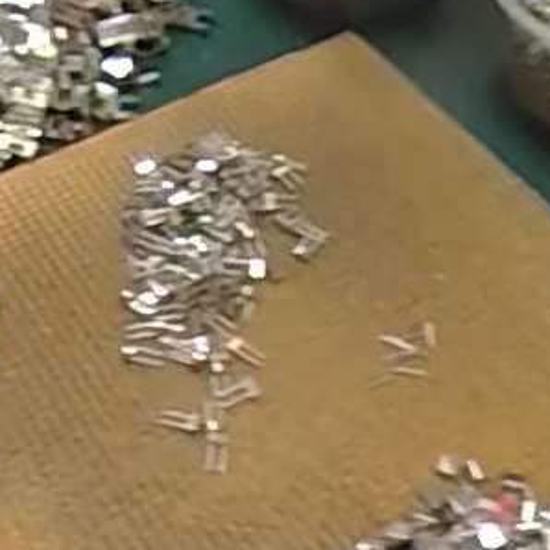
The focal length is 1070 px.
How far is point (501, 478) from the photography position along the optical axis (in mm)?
317

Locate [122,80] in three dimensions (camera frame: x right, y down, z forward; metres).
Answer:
(-0.060, -0.077, 0.422)

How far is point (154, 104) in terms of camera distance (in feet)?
1.398

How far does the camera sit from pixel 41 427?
0.322m

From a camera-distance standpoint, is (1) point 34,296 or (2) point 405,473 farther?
(1) point 34,296

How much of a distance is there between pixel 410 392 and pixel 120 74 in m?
0.181

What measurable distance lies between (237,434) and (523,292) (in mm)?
111

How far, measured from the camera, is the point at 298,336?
34.9cm

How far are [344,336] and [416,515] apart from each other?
0.219 ft

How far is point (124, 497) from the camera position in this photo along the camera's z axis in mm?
311

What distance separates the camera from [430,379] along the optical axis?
0.342 metres

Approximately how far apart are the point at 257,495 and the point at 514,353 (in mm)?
98

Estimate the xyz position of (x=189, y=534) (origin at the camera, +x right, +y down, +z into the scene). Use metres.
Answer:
(-0.024, 0.073, 0.306)

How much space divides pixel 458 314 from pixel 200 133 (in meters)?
0.120

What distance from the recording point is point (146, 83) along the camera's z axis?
0.429m

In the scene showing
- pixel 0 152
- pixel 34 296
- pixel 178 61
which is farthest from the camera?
pixel 178 61

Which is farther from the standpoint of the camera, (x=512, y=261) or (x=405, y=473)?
(x=512, y=261)

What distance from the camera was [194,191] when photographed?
378mm

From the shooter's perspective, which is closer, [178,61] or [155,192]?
[155,192]

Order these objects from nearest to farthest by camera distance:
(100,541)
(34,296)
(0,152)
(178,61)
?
(100,541) < (34,296) < (0,152) < (178,61)

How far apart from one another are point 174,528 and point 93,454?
33mm

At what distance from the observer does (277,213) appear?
379mm

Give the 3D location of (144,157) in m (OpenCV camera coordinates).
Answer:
(-0.047, -0.043, 0.392)
